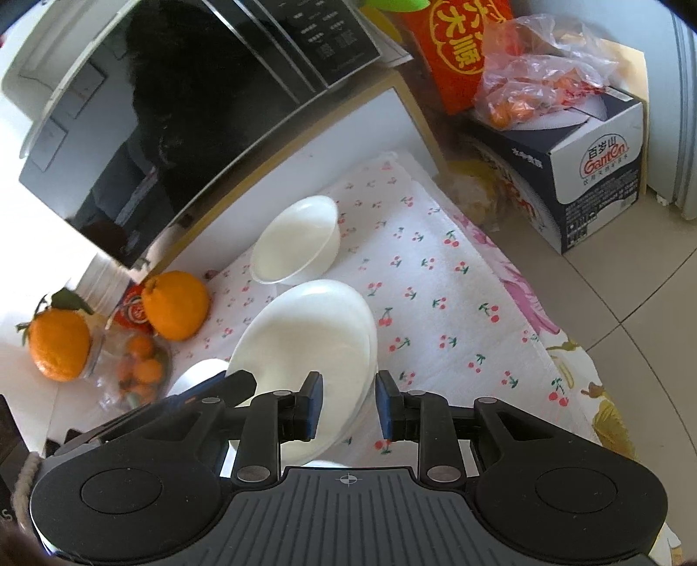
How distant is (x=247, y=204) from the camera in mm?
440

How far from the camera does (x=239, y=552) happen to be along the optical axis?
0.036m

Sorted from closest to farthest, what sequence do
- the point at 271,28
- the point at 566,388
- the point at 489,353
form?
the point at 566,388 → the point at 489,353 → the point at 271,28

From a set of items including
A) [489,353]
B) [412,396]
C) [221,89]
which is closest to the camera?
[412,396]

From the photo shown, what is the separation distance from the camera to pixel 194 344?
16.40 inches

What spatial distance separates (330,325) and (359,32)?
0.322 metres

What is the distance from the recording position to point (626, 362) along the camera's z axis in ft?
1.211

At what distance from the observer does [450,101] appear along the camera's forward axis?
49.0 cm

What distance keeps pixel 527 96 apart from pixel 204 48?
436mm

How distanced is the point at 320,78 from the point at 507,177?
0.403m

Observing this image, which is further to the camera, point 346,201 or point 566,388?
point 346,201

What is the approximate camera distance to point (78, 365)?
12.11 inches

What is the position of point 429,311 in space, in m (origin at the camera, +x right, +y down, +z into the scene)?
(0.062, 0.009, 0.250)

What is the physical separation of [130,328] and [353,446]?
14.94 inches

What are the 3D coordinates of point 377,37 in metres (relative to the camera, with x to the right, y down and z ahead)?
(0.034, -0.327, 0.305)

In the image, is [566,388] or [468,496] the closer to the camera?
[468,496]

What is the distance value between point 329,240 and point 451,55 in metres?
0.427

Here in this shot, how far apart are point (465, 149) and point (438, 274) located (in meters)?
0.500

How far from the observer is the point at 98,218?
0.332 m

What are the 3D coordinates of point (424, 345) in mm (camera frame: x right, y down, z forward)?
(56, 33, 239)

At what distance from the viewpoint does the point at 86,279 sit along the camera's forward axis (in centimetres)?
36.8

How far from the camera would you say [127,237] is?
367 millimetres

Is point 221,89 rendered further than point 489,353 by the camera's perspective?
Yes
